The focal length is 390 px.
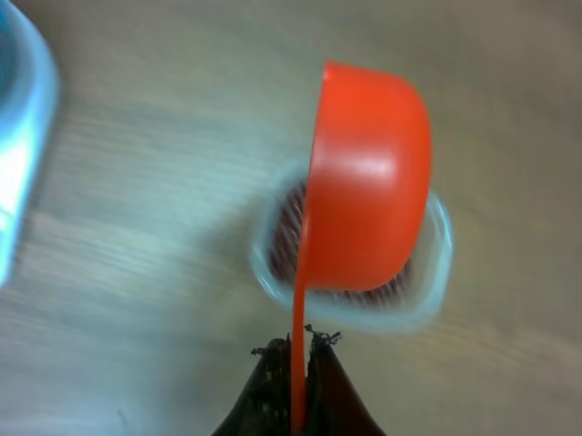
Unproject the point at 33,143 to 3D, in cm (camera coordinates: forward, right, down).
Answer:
(31.4, -20.0, -5.8)

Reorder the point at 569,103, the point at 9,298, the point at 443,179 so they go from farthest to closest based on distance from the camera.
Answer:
the point at 569,103 → the point at 443,179 → the point at 9,298

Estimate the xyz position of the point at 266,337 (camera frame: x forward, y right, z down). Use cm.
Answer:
(36.3, -2.2, 11.0)

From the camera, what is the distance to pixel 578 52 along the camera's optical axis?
0.437m

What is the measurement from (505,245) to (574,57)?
23.7 centimetres

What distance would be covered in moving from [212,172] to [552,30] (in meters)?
0.413

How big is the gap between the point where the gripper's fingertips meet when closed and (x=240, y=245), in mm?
272

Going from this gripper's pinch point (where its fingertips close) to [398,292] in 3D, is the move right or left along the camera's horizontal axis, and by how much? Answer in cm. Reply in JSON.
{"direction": "right", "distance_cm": 9.0}

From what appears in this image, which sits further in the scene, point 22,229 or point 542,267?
point 542,267

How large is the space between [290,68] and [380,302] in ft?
0.761

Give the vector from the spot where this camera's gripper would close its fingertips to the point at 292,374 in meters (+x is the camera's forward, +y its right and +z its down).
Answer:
(-0.022, -0.004, -0.005)

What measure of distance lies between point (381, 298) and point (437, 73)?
242mm

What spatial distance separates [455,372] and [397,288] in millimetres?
135

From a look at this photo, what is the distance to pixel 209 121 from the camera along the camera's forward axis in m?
0.360

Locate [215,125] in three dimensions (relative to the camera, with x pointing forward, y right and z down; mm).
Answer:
(360, -68, -84)

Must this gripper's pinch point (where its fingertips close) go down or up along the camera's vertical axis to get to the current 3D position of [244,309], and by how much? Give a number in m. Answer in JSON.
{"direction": "down", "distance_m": 0.049}

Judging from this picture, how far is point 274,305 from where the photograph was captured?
1.200ft

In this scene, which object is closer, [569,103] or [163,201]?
[163,201]

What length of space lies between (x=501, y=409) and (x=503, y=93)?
341 millimetres

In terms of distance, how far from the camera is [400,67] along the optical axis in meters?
0.395

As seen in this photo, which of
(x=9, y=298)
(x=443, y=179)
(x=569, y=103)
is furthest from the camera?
(x=569, y=103)

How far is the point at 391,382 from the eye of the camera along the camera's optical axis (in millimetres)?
384

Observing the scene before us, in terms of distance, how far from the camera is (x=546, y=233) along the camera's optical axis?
16.60 inches

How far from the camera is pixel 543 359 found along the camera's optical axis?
41.7 cm

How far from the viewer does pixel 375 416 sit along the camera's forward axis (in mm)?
381

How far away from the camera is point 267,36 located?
0.371 metres

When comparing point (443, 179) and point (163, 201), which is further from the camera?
point (443, 179)
